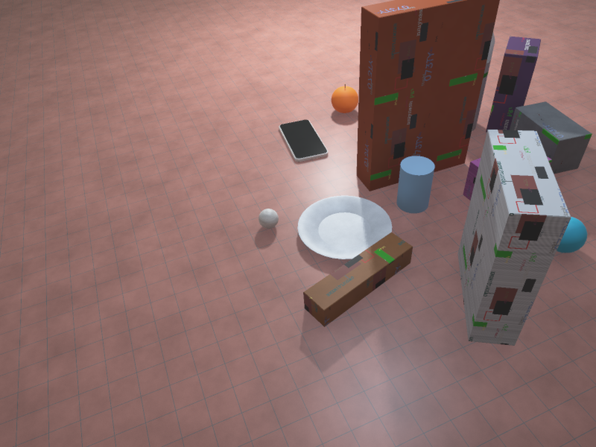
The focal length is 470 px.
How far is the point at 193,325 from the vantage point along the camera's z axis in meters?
0.668

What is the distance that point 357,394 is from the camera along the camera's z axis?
57.7 centimetres

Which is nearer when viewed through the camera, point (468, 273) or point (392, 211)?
point (468, 273)

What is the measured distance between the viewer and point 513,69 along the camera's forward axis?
892 millimetres

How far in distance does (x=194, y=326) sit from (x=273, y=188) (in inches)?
12.97

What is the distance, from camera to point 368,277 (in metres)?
0.666

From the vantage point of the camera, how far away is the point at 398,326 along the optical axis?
25.46 inches

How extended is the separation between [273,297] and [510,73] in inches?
24.80

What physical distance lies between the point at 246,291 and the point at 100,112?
0.721 m

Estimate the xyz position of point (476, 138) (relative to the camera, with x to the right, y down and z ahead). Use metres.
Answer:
(0.374, -0.179, 0.981)

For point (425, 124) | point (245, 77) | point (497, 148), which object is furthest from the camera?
point (245, 77)

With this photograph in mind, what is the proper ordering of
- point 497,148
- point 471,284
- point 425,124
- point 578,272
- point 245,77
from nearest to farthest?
point 497,148 → point 471,284 → point 578,272 → point 425,124 → point 245,77

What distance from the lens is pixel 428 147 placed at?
85.4cm

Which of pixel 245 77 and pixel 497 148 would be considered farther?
pixel 245 77

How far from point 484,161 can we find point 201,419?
475 mm

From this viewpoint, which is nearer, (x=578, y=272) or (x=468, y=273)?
(x=468, y=273)

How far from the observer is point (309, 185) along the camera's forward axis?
0.896 m

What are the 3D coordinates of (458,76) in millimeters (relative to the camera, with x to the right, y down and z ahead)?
(267, -244, 777)

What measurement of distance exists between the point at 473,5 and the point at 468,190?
0.299 meters

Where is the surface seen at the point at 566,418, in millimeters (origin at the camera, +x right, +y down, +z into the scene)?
(310, 225, 540)

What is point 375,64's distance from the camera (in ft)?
2.323

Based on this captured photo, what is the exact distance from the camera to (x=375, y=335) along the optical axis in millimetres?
638

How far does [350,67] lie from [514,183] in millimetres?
861
